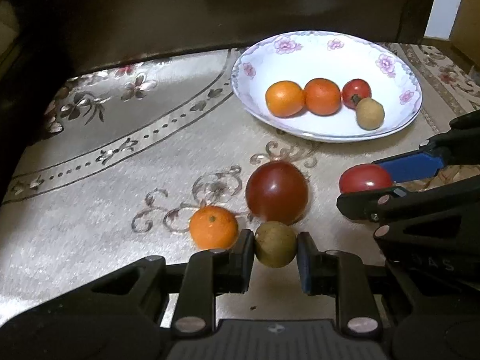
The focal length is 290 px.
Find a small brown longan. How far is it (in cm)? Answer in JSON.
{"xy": [276, 243], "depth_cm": 13.9}
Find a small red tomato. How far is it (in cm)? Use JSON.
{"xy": [357, 92], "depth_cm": 25.2}
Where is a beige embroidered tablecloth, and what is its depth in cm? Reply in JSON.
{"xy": [114, 148], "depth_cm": 24.4}
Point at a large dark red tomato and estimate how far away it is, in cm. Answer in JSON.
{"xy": [276, 192], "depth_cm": 17.8}
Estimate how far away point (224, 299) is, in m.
0.165
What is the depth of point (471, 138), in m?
0.131
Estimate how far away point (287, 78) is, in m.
0.298
